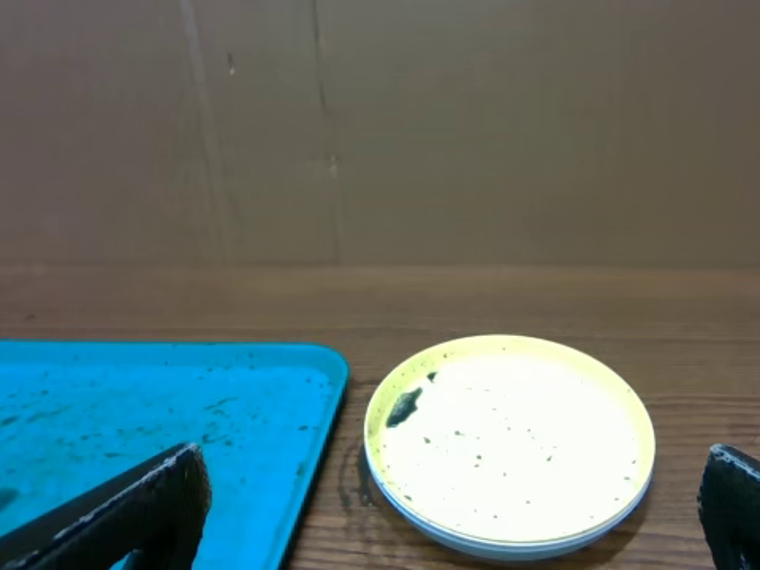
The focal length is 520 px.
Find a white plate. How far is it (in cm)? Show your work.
Pixel: (510, 445)
Edges: (366, 447), (654, 447)
Size in the image = 654 − 366 = 288 px
Real size ≈ 17.6 cm
Distance = focal length × real size / size in the image = 520 × 17.6 / 288 = 31.8 cm
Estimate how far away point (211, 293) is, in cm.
56.8
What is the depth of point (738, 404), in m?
0.376
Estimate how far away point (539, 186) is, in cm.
57.4
